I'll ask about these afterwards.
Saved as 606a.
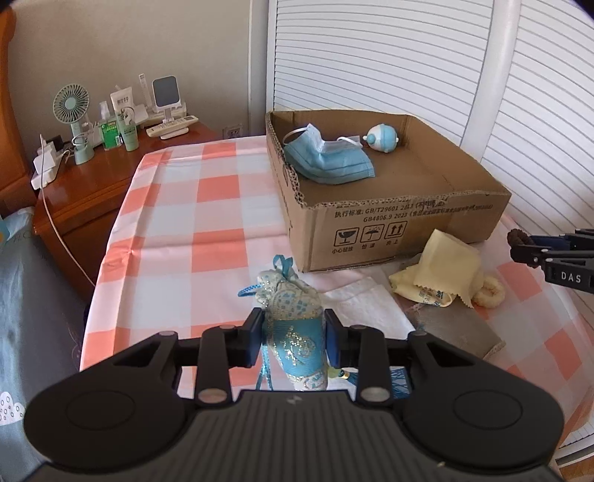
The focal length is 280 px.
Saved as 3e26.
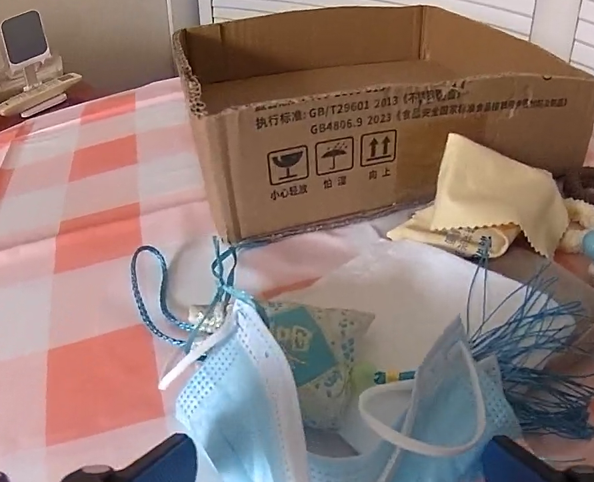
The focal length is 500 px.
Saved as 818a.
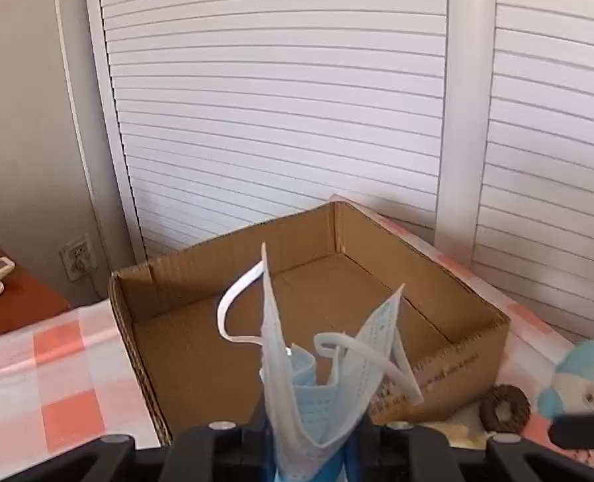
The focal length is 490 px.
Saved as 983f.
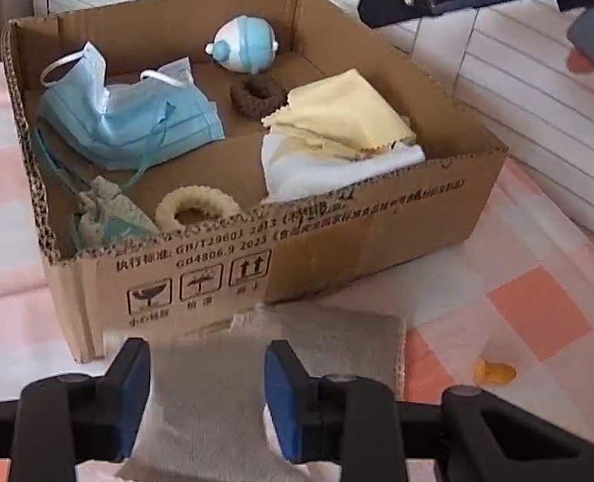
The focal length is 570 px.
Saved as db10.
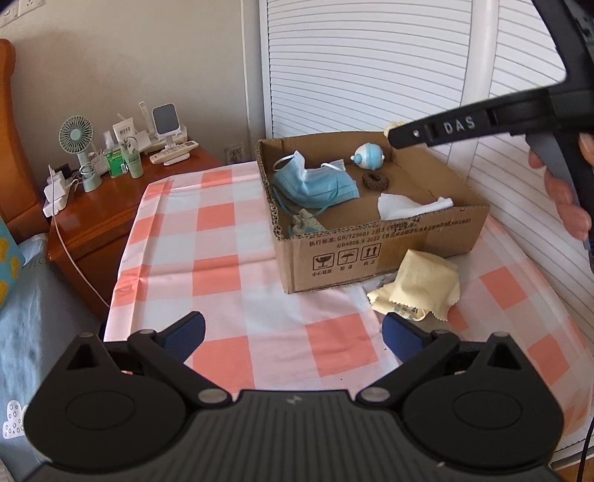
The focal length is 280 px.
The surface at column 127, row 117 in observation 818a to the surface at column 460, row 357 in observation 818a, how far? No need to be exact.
roughly 86 centimeters

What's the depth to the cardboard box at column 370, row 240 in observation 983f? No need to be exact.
roughly 30 centimeters

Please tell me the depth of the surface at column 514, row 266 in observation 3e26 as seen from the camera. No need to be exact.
roughly 21 centimeters

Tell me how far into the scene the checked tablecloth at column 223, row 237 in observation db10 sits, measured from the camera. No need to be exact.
roughly 35 centimeters

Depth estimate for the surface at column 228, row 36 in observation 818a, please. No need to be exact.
roughly 70 centimeters

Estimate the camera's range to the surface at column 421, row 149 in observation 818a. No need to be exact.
roughly 59 centimeters

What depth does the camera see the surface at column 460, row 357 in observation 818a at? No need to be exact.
roughly 31 centimeters

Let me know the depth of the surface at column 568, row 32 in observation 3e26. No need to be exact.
roughly 44 centimeters

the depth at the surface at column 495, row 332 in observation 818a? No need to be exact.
roughly 32 centimeters

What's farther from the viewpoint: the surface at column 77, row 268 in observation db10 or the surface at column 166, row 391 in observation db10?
the surface at column 77, row 268 in observation db10

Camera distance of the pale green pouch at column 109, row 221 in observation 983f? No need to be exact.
roughly 28 centimeters

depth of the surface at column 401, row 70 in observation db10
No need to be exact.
roughly 49 centimeters

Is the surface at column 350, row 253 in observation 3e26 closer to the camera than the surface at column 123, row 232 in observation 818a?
yep

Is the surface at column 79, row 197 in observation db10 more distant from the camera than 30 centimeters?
yep

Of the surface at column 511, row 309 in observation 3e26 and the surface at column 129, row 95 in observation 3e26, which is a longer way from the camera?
the surface at column 129, row 95 in observation 3e26

